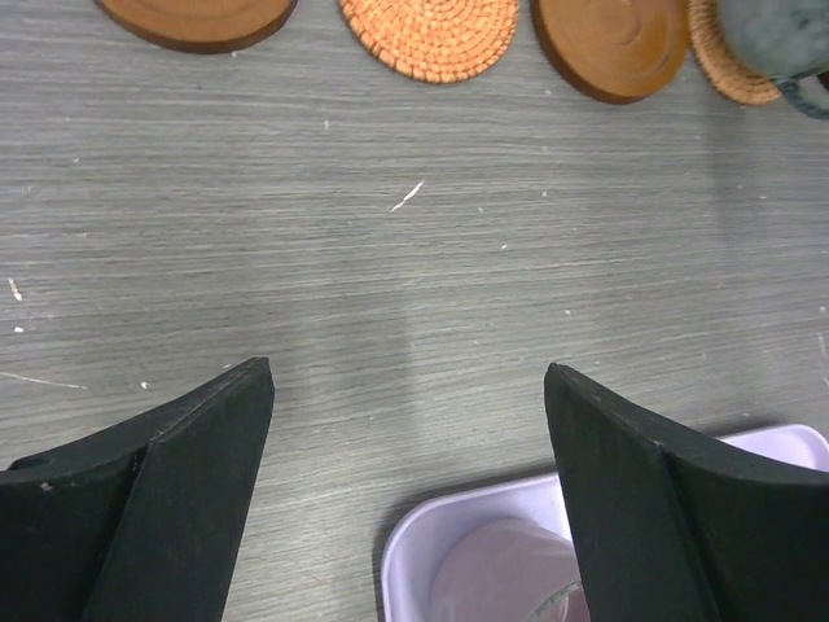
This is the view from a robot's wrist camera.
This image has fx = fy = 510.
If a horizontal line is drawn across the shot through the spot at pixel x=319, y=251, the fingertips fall below it.
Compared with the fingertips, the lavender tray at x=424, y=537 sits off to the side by 0.007 m to the right.
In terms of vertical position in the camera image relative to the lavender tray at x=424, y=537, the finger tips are further up.
